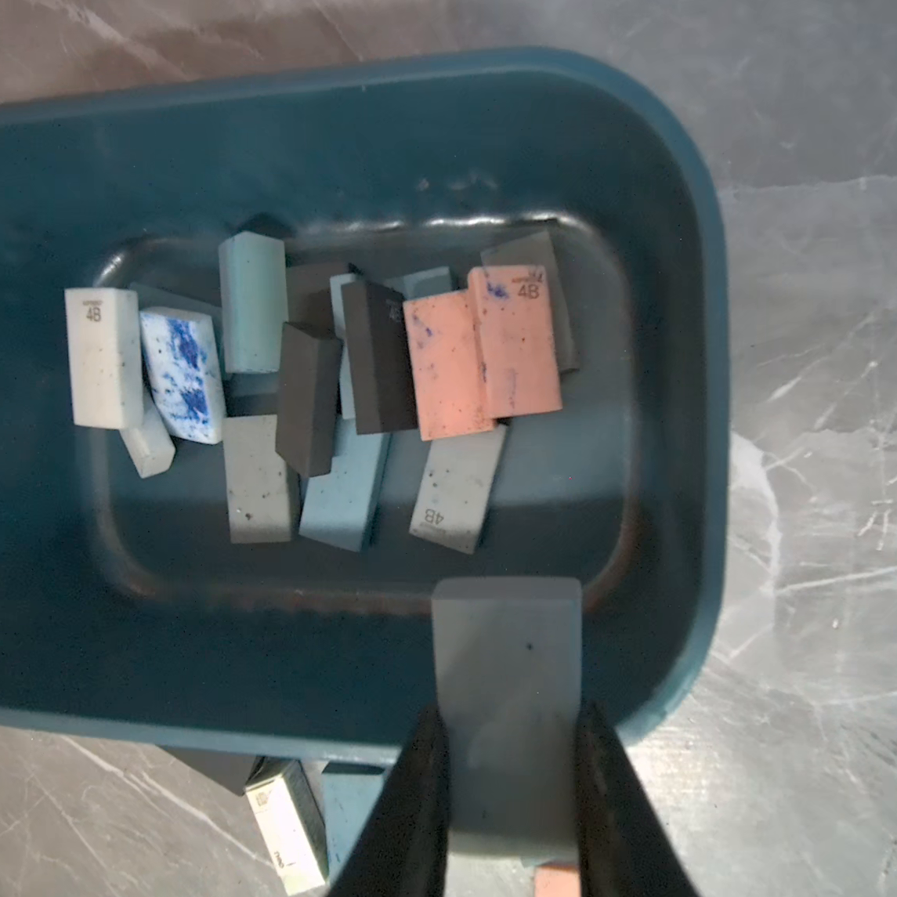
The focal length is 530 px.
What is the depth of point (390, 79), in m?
0.129
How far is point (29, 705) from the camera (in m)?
0.152
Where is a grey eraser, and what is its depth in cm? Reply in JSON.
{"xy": [507, 666], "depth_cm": 8.7}
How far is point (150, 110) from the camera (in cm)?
14.0
